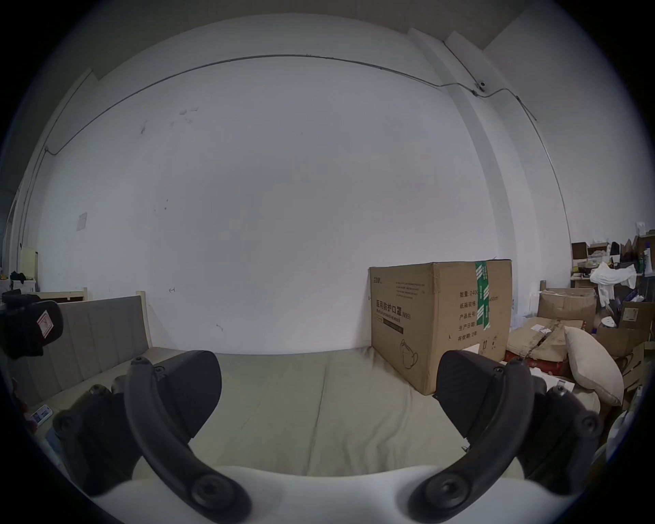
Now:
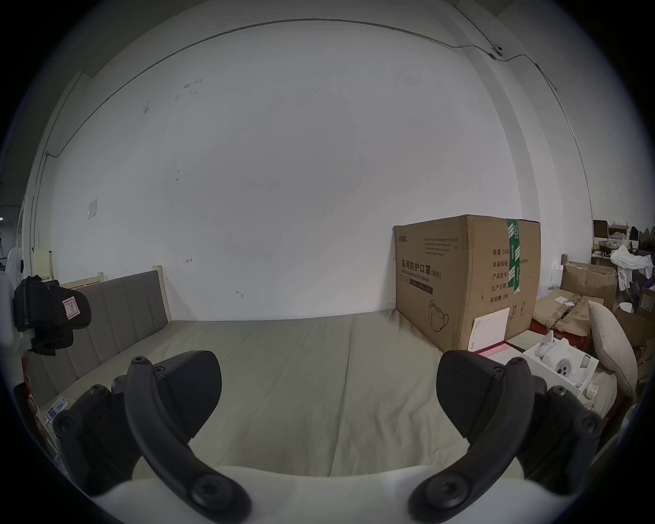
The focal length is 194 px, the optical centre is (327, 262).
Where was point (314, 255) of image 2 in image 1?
[292, 294]
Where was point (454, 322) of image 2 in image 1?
[423, 360]
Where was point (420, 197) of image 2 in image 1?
[396, 238]
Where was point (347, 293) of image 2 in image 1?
[324, 331]
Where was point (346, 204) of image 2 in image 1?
[324, 246]
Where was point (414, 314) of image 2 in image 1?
[387, 351]
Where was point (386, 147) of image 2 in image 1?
[364, 191]
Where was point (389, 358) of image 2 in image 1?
[360, 393]
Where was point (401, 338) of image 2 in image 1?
[373, 375]
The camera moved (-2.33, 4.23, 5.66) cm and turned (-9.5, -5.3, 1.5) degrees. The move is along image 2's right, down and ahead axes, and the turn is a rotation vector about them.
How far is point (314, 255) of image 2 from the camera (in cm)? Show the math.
In image 1: (292, 294)
Lens distortion: small
With the camera's turn undone = (292, 294) rotated by (9.5, 5.3, -1.5) degrees = (311, 262)
Shift in y = 262 - 255 = 7 px, too small to triangulate
Estimated depth: about 106.8 cm
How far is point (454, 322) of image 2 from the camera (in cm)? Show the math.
In image 1: (423, 360)
Lens distortion: too large to triangulate
Estimated depth: about 55.5 cm
